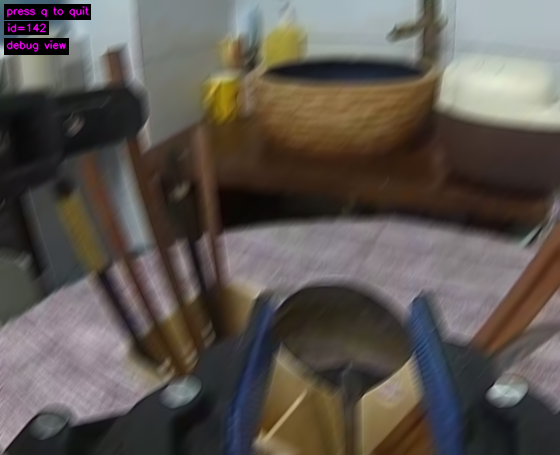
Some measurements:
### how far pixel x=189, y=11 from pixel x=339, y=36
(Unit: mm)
383

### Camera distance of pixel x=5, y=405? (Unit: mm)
334

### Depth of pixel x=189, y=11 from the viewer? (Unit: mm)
975

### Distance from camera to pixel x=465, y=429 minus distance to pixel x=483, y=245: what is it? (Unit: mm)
-437

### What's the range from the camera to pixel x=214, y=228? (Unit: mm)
226

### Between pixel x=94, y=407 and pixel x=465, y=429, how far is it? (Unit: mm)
353

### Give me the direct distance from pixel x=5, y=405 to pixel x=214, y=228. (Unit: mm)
297

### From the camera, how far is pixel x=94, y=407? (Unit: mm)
341

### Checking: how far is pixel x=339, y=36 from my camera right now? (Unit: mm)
1065

